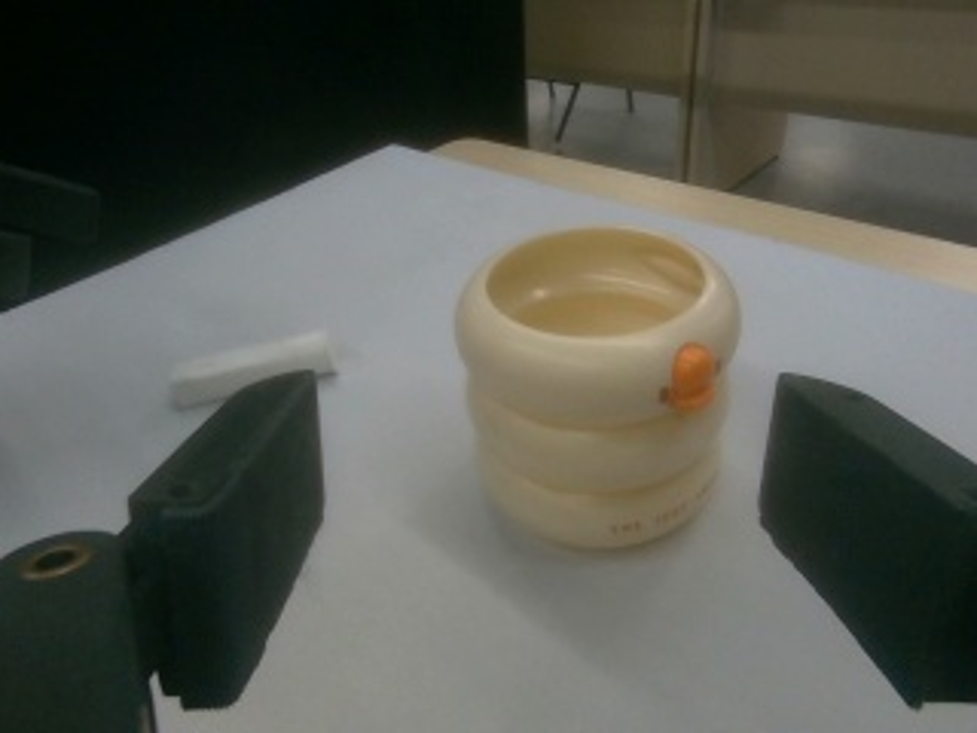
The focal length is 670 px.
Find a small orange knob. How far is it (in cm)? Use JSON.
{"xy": [694, 364], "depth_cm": 20.7}
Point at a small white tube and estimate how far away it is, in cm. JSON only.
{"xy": [209, 377], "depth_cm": 36.1}
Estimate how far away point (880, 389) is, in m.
0.32
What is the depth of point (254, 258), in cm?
51.1
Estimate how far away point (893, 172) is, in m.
2.15
